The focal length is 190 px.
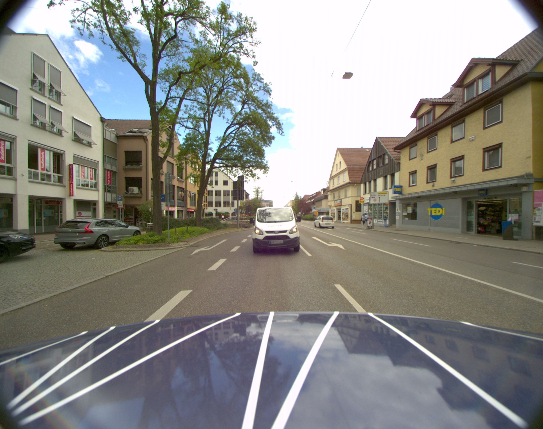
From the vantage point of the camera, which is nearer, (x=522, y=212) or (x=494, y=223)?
(x=522, y=212)

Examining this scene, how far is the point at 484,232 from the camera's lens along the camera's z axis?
531 inches

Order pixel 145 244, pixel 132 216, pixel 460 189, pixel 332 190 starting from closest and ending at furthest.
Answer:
pixel 145 244 → pixel 460 189 → pixel 132 216 → pixel 332 190

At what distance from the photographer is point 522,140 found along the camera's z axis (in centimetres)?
1054

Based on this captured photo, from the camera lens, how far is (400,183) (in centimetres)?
2060

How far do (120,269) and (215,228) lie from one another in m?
13.5

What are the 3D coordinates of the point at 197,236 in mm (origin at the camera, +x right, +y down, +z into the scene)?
(-5407, 1452, 13696)

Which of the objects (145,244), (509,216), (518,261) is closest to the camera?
(518,261)

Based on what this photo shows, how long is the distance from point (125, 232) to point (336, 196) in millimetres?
37075

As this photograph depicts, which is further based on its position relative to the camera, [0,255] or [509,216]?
[509,216]

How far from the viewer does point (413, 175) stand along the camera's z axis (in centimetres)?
1899

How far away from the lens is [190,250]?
1009cm

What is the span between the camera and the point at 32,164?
53.2ft

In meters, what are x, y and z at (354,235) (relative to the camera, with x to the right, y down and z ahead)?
(6.27, 1.42, 14.57)

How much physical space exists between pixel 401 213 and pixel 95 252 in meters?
25.5

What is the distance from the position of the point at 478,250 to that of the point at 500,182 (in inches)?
243

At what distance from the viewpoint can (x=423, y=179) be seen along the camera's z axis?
17.5 meters

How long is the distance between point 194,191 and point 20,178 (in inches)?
951

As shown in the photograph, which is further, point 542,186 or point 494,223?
point 494,223

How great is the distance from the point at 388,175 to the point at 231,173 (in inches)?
748

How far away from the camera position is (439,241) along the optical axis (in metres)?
11.8

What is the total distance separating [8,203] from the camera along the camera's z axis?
1360 centimetres

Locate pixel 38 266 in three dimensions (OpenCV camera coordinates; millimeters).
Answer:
(-8920, 1898, 7254)
